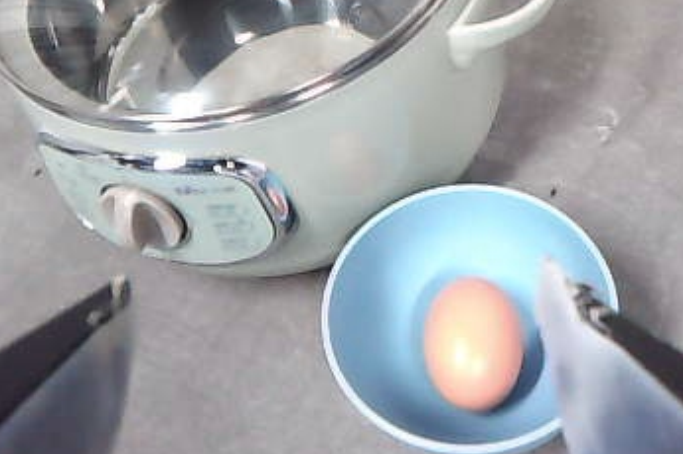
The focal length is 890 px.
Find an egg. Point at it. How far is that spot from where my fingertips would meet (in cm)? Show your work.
Where the fingertips would meet: at (344, 301), depth ≈ 13.4 cm
Egg: at (470, 344), depth ≈ 36.8 cm
Forward = object depth − fingertip depth = 36.8 − 13.4 = 23.4 cm
Right of the fingertips ≈ 5.2 cm
Down from the fingertips ≈ 6.3 cm
Straight-line distance = √(forward² + right² + down²) = √(23.4² + 5.2² + 6.3²) = 24.8 cm
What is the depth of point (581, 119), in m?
0.477
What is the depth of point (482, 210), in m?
0.400
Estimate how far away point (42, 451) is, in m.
0.097
